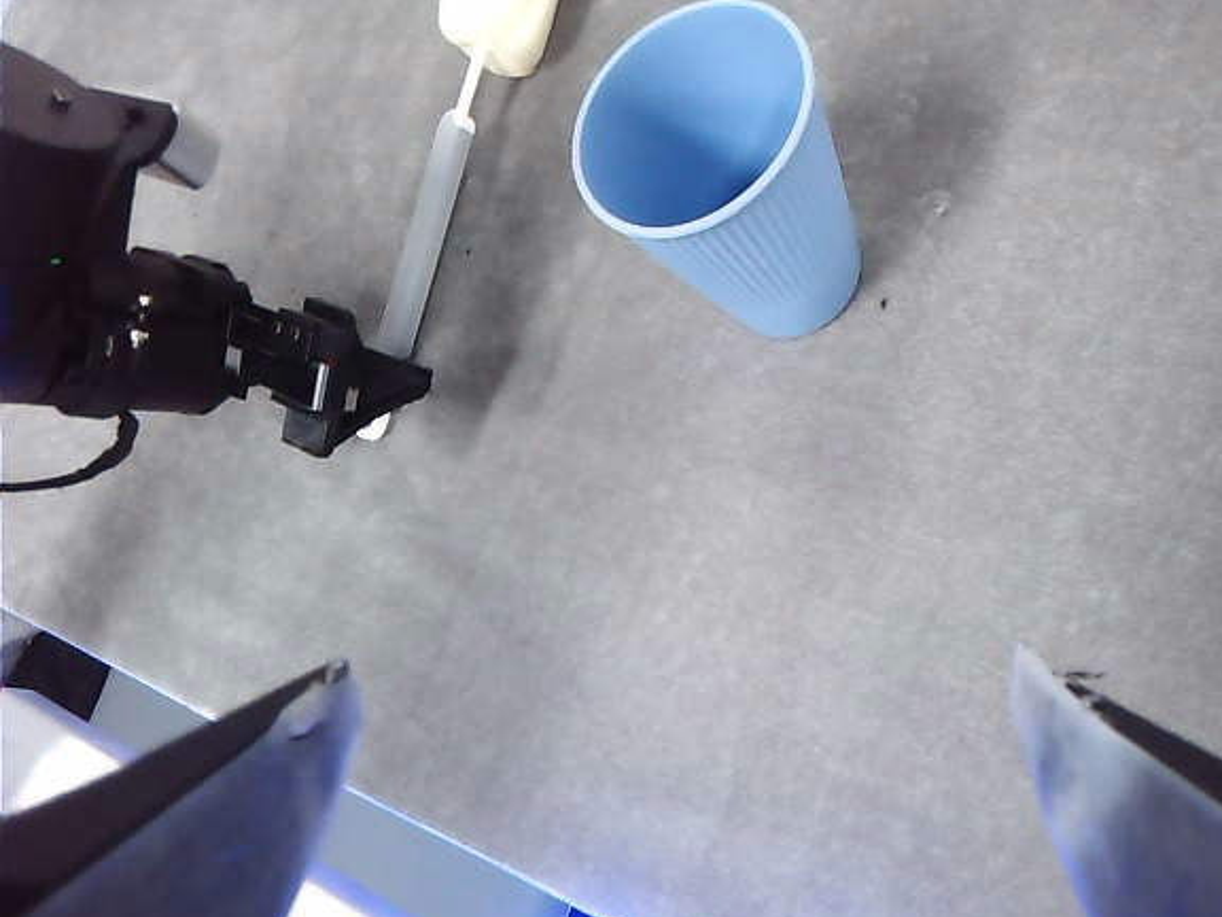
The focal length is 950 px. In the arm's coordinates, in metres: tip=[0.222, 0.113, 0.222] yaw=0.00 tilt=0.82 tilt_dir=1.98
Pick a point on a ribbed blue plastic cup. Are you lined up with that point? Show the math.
Ribbed blue plastic cup: pixel (705, 156)
Spot straight below the gripper: (939, 798)
Gap right in the picture ≈ -0.059 m
Gap up in the picture ≈ 0.228 m
Picture right, in the arm's axes = (cos(yaw), sin(yaw)) = (cos(0.00), sin(0.00)) = (1.000, 0.000)
Picture up, in the arm's axes = (-sin(yaw), cos(yaw)) = (0.000, 1.000)
Move = gap right · picture right + gap up · picture up = -0.059 · (1.000, 0.000) + 0.228 · (0.000, 1.000) = (-0.059, 0.228) m
Target = tip + move = (0.222, 0.113) + (-0.059, 0.228) = (0.163, 0.341) m
Distance to move = √((-0.059)² + 0.228²) = 0.236 m
Lined up (within 0.02 m)? 0.236 ≥ 0.02, so no
